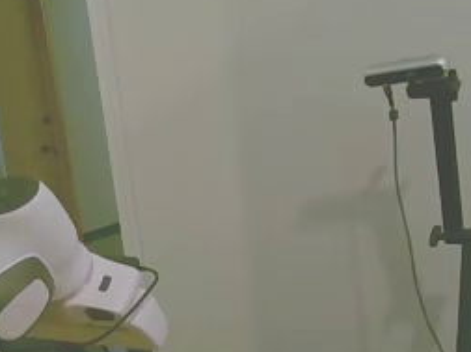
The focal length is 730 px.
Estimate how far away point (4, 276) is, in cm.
70.6
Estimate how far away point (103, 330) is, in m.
0.863
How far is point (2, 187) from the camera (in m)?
0.728
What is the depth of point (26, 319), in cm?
73.2
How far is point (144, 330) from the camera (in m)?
0.824
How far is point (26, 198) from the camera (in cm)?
71.1
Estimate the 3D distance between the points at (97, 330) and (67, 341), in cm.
8.0
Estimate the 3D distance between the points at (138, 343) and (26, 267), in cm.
19.7
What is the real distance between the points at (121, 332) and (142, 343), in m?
0.028
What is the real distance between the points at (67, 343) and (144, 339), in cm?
13.3
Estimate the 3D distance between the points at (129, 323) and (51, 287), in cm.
11.0
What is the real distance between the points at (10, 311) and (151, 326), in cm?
18.3
